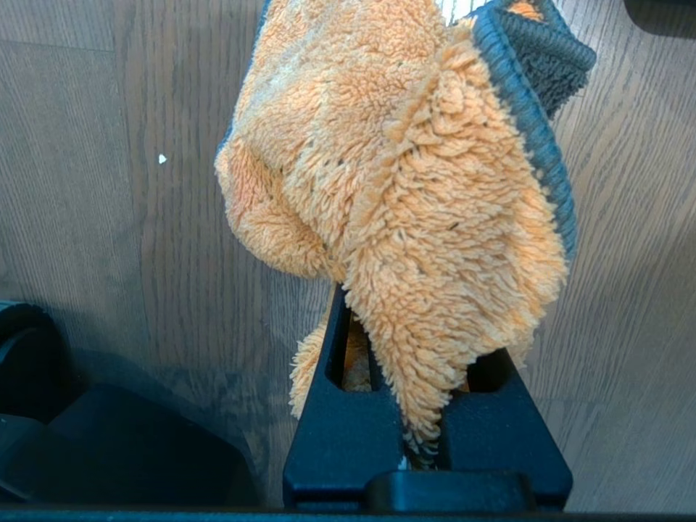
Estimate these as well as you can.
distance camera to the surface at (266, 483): 56.1 cm
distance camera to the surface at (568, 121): 38.2 cm
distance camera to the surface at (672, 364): 48.4 cm
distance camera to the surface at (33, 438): 30.7 cm
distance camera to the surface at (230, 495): 48.3 cm
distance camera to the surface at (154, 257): 44.2 cm
